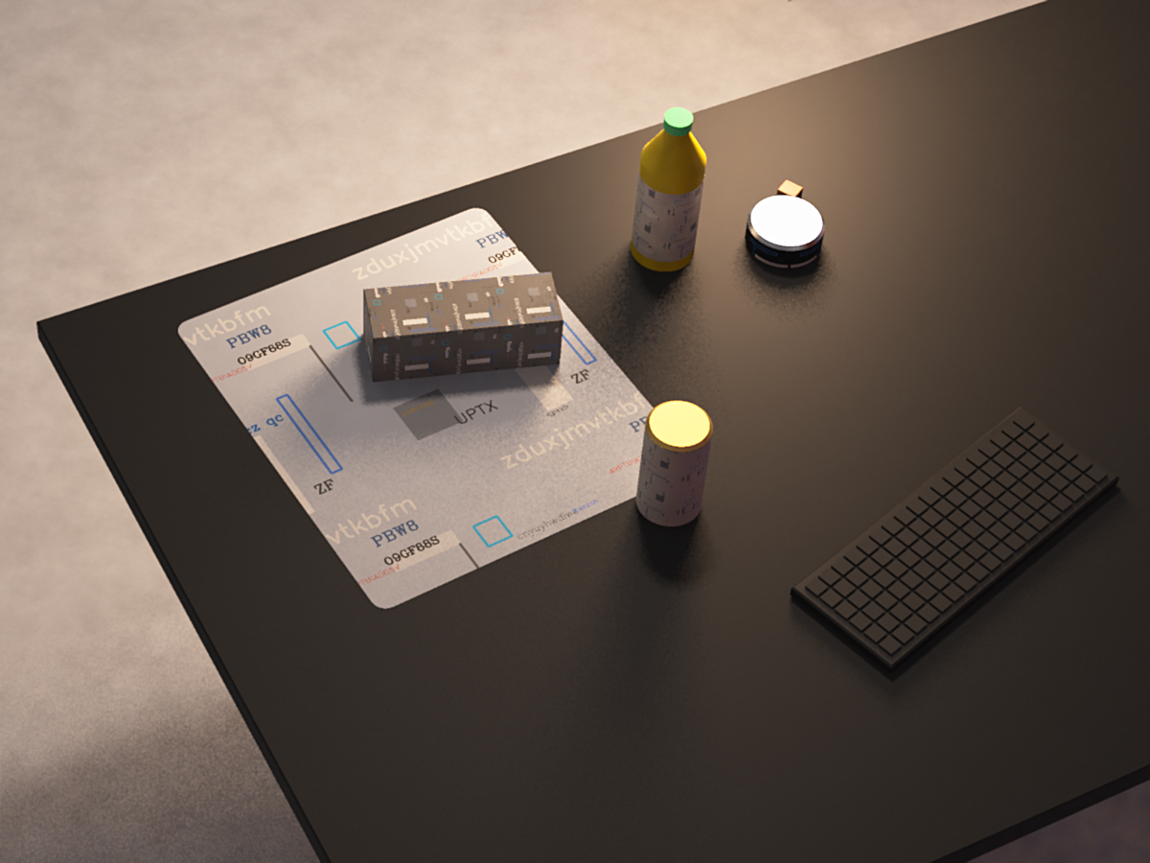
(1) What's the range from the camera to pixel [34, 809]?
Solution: The camera is 3.13 meters from pixel [34, 809].
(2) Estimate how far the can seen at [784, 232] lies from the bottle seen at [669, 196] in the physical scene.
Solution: roughly 0.16 meters
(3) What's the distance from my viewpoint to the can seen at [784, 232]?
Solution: Maybe 2.92 meters.
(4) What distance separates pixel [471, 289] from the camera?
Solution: I'd say 2.79 meters.
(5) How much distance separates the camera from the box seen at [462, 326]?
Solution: 2.76 meters from the camera.
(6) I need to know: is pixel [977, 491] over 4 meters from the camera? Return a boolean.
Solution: False
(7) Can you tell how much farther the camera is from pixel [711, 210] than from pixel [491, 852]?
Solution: Looks like 0.57 meters.
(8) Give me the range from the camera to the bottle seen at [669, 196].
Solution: Maybe 2.84 meters.
